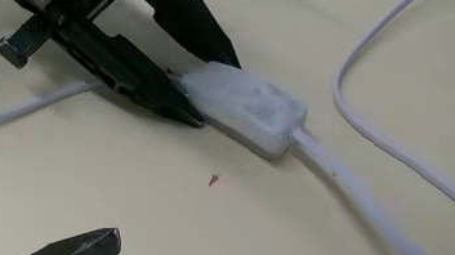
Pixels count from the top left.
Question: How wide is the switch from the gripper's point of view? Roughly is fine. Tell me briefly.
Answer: My estimate is 0.03 m.

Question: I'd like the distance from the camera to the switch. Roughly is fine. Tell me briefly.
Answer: The camera is 0.22 m from the switch.

